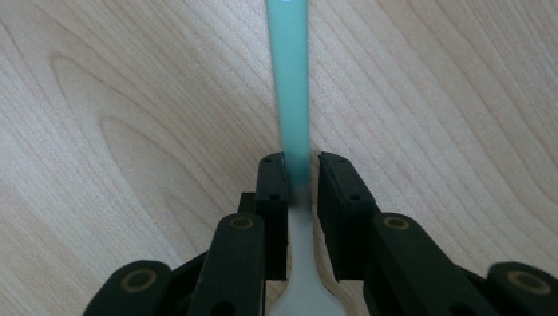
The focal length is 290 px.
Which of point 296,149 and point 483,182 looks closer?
point 296,149

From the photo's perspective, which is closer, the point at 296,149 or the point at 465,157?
the point at 296,149

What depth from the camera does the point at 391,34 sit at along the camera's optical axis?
109mm

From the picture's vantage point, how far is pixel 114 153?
0.11 metres

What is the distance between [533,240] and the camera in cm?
11.8

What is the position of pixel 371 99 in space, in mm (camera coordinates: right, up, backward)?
(36, 22, -112)

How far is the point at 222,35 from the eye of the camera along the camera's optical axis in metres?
0.11

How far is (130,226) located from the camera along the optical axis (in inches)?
4.64

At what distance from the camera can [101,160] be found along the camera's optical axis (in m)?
0.12

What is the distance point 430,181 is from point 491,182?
0.98 inches

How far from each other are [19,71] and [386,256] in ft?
0.47

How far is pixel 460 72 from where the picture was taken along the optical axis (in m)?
0.11

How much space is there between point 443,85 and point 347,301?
0.295 ft

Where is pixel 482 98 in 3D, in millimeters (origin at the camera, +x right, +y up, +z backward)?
(79, 23, -112)

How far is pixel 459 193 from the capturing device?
0.12m

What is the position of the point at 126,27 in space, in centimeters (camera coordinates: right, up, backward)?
(-5.7, 4.9, -10.9)

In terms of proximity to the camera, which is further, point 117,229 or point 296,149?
point 117,229

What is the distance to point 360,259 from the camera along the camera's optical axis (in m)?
0.08

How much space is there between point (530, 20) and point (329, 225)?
0.11 m

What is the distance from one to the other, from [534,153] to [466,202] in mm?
32

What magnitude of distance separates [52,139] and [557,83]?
0.20 meters
